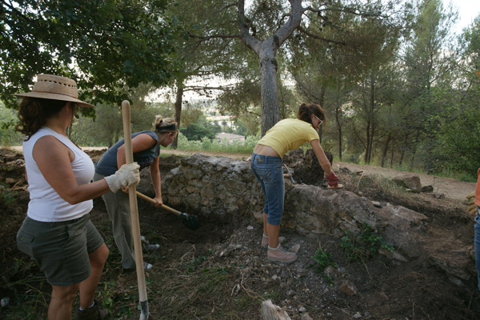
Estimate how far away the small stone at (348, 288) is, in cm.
234.6
